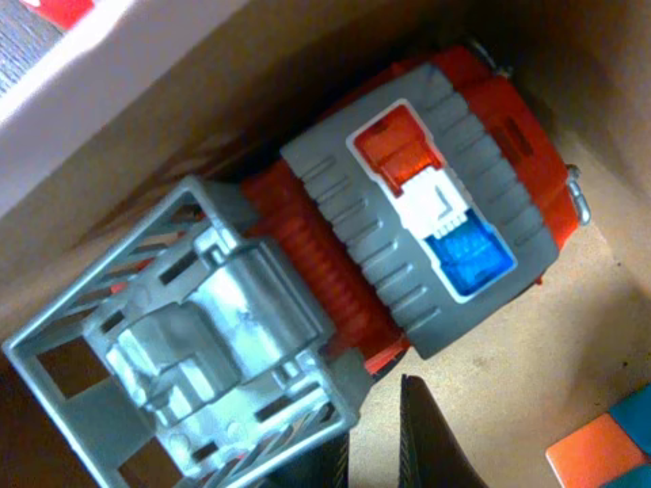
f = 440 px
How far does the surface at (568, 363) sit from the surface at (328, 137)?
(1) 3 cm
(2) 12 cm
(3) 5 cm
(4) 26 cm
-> (2)
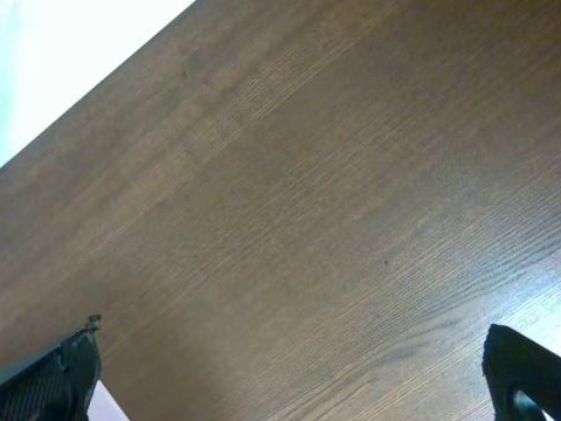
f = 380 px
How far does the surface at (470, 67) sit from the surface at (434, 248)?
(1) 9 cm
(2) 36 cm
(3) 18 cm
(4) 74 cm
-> (3)
